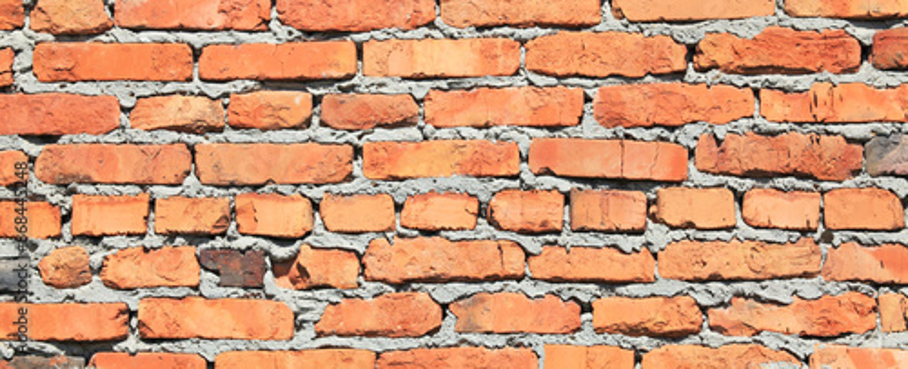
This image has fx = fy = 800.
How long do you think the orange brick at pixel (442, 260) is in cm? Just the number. 24
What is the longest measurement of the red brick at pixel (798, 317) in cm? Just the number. 25
